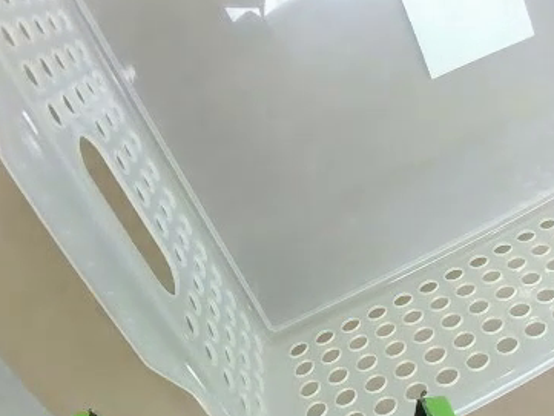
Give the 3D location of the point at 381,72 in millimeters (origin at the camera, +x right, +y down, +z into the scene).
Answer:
(39, -51, 203)

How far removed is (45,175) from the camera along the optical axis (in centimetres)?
12.8

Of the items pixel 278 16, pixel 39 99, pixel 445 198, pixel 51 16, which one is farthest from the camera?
pixel 445 198

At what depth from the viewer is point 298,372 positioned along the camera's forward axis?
0.705 ft

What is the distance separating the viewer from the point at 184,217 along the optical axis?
0.205m

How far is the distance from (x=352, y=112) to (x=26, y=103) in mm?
122

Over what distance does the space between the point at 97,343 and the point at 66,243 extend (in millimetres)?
113

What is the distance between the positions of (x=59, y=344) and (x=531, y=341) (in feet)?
0.637

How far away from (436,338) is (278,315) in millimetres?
71

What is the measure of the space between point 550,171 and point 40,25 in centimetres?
20.9

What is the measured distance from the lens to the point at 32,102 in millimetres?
127

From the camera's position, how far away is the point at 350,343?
0.714 feet

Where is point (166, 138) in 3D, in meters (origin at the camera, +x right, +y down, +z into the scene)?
(-0.041, -0.026, 0.202)

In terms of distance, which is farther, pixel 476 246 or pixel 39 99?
pixel 476 246

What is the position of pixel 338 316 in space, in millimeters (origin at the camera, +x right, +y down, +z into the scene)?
(26, 46, 233)

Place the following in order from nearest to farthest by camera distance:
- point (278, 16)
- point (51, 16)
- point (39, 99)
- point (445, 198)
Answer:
point (39, 99) < point (51, 16) < point (278, 16) < point (445, 198)

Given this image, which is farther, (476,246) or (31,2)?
(476,246)

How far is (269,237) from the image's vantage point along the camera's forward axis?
0.222 meters

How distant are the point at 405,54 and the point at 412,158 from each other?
42 millimetres

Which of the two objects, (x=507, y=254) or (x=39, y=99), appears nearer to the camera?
(x=39, y=99)

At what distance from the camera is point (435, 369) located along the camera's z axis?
18.7 centimetres

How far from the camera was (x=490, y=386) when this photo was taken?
170 mm

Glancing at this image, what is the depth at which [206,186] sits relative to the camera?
211mm
